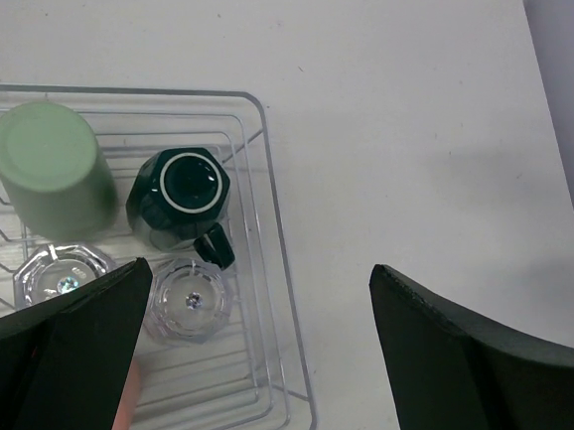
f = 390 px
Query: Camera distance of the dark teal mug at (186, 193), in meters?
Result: Depth: 0.287 m.
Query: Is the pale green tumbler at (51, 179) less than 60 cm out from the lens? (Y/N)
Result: Y
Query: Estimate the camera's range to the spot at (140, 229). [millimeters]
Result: The camera is 339 mm from the spot at (140, 229).
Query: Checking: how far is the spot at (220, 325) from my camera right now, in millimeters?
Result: Close to 301 mm.
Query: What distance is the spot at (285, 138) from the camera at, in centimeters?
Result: It's about 48.8 cm away.
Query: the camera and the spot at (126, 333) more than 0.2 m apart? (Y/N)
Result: N
